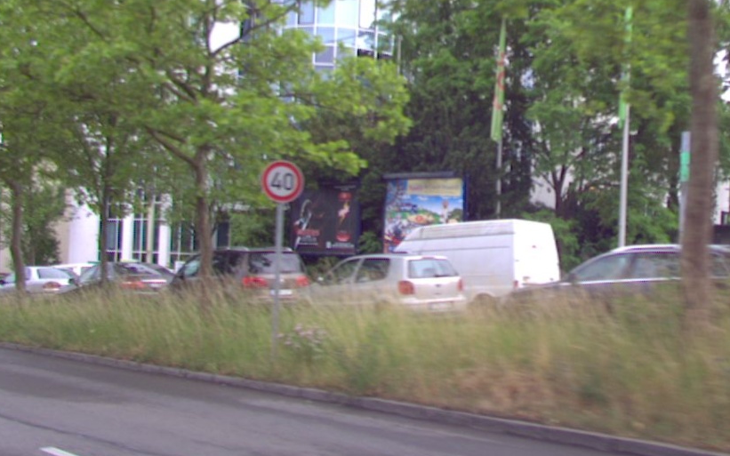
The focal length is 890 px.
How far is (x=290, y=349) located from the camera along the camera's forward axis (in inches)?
495

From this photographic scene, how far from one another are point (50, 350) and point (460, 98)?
15565mm

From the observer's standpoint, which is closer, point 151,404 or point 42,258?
point 151,404

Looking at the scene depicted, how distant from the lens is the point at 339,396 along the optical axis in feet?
36.2

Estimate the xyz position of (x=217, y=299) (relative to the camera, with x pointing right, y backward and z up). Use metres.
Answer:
(-2.70, -17.13, -1.29)

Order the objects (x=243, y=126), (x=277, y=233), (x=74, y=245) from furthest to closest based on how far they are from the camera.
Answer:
1. (x=74, y=245)
2. (x=277, y=233)
3. (x=243, y=126)

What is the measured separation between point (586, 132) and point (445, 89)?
5633 mm

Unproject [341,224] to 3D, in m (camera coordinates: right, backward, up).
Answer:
(-0.77, -32.54, 0.11)

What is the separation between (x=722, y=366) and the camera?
7.87 m

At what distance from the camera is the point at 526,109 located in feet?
105

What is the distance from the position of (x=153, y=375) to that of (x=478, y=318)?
6724mm

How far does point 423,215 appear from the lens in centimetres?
2967

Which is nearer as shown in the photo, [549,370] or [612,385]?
[612,385]

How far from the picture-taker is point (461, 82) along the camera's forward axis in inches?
1216

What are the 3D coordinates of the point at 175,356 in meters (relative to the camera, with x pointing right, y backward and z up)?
(-3.00, -14.86, -2.01)

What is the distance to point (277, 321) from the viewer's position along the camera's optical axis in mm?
14850

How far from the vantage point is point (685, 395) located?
7.64m

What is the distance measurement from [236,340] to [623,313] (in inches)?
305

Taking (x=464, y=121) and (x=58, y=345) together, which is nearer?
(x=58, y=345)

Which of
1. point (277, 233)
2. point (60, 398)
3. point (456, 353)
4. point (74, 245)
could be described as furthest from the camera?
point (74, 245)

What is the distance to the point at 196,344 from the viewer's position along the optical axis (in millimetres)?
14772

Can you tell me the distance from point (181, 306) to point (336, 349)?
20.3ft

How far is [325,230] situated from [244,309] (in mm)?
17748
